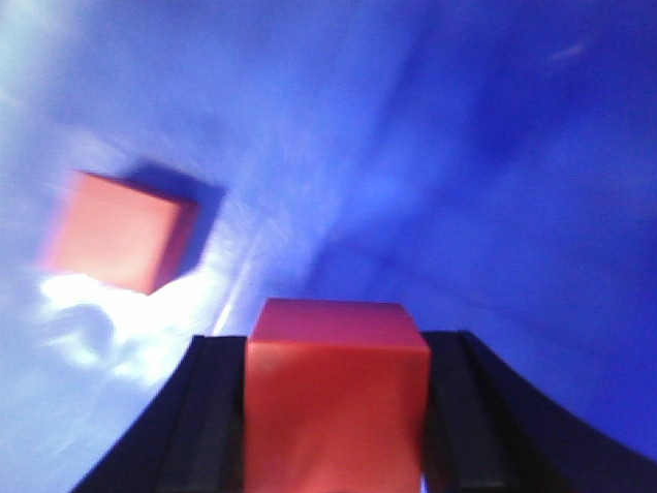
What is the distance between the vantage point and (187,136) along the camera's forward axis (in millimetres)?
225

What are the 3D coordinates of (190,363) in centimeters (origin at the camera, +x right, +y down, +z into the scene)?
(-2.7, 2.3, 10.3)

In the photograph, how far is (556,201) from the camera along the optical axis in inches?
9.05

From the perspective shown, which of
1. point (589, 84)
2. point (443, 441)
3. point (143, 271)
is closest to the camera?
point (443, 441)

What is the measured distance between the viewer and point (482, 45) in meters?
0.227

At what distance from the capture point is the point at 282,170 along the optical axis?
8.92 inches

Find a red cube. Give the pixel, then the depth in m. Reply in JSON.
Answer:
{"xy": [335, 402], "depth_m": 0.097}

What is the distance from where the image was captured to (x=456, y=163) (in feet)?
0.751

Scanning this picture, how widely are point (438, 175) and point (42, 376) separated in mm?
195

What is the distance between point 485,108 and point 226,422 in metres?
0.190

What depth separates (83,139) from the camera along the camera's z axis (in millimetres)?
223

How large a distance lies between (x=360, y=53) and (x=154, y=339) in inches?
6.17

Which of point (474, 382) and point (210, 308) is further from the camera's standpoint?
point (210, 308)

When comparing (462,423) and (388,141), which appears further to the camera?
(388,141)

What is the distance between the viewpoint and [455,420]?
0.289 feet

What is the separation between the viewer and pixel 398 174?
0.750 ft

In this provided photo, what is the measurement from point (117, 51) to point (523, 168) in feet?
0.613

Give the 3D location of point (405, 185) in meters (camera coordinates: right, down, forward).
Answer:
(0.035, -0.028, 0.229)
